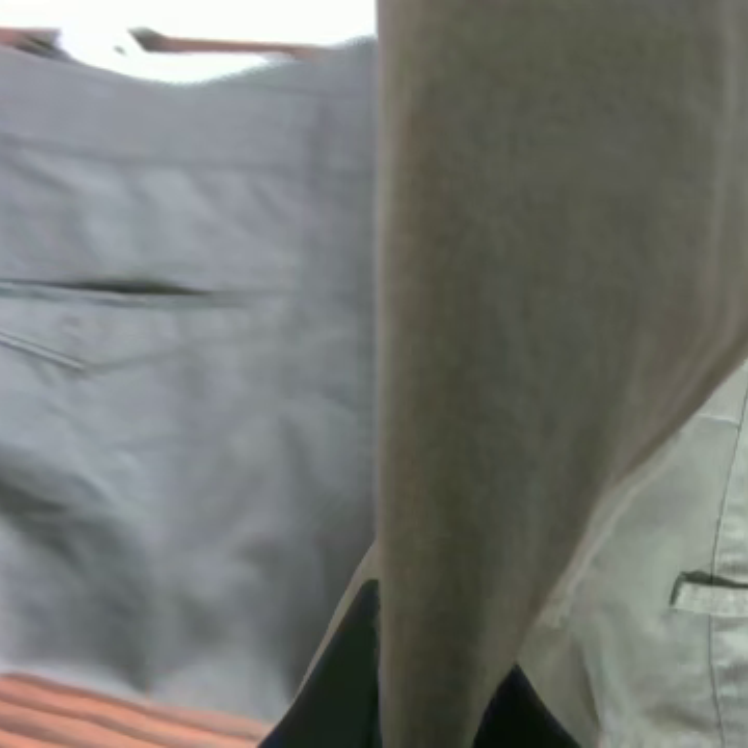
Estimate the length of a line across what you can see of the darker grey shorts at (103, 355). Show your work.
True span: about 25.1 cm
Edge pixels: (58, 678), (142, 82)
Apparent span = sqrt((142 - 58)^2 + (678 - 82)^2) = 602 px
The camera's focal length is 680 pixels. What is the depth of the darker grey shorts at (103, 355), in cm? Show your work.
Distance from the camera = focal length * true span / apparent span = 680 * 25.1 / 602 = 28.4 cm
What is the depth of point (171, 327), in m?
0.272
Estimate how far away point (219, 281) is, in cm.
27.6
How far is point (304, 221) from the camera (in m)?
0.278
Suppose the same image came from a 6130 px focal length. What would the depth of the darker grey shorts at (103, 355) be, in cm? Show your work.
Distance from the camera = focal length * true span / apparent span = 6130 * 25.1 / 602 = 255.6 cm
